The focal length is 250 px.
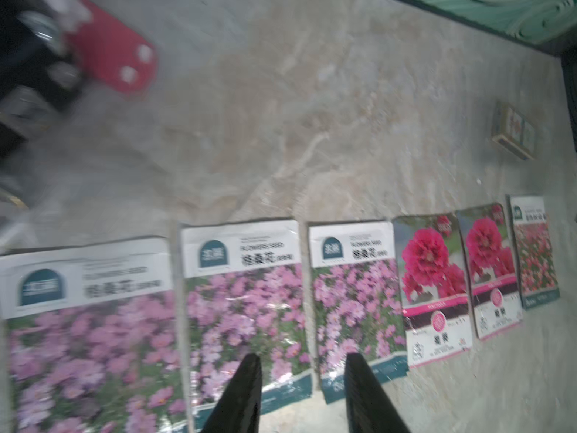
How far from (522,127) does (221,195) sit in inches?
19.55

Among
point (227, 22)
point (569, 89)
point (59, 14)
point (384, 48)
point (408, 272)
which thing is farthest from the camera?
point (569, 89)

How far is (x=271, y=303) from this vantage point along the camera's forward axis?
250 mm

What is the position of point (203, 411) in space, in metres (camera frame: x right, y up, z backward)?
(-0.074, -0.161, -0.222)

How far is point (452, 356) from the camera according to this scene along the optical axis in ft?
1.029

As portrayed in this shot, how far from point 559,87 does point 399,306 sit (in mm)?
577

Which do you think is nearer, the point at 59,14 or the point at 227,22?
the point at 59,14

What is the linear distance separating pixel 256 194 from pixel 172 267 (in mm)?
102

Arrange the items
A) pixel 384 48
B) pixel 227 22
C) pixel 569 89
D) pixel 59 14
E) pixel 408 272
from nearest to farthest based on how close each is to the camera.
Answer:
pixel 59 14 < pixel 227 22 < pixel 408 272 < pixel 384 48 < pixel 569 89

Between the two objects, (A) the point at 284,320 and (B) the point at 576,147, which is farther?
(B) the point at 576,147

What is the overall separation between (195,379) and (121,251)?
12.3 centimetres

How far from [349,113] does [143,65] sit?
0.221 m

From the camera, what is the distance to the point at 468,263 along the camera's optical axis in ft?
1.118

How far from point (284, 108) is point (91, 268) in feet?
0.756

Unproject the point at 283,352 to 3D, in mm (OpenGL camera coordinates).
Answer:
(-5, -127, -248)

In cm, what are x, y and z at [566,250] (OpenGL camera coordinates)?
(51.0, -5.8, -42.3)

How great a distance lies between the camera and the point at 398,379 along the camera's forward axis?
0.937 ft

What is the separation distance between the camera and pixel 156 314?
0.221 metres

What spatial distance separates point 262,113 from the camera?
0.903 ft

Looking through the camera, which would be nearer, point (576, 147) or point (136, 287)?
point (136, 287)

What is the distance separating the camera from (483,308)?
341mm

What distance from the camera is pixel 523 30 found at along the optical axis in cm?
45.6

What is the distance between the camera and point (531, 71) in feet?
1.485
